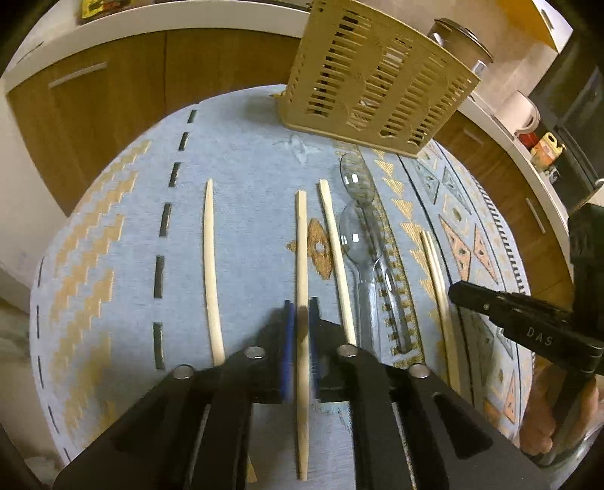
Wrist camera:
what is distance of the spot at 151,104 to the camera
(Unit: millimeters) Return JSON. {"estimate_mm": 292}
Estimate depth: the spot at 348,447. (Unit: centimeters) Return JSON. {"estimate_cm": 10.2}
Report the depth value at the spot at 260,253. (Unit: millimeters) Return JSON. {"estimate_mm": 144}
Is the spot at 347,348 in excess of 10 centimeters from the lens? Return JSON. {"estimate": false}
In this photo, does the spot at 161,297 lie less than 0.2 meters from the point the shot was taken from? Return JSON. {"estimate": true}
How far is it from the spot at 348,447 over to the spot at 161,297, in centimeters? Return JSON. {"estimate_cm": 14.5}
